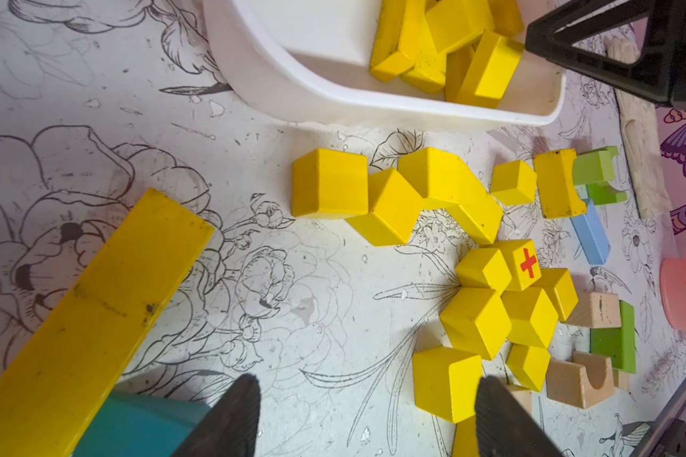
### Which half of the photo should I crop off to keep the red cross at pixel (527, 263), left or right?
Left

### If the gripper always grabs whichever remaining object is closest to the camera, would it grab the long yellow plank at pixel (81, 334) earlier than the red cross at pixel (527, 263)?
Yes

